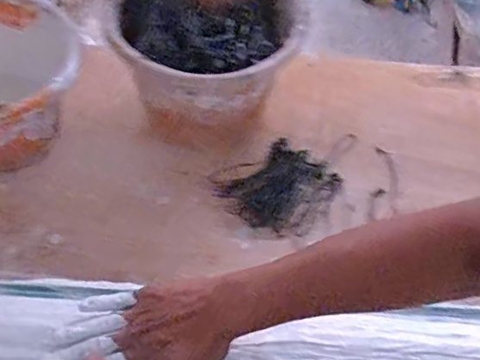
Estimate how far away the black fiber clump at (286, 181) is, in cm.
72.7
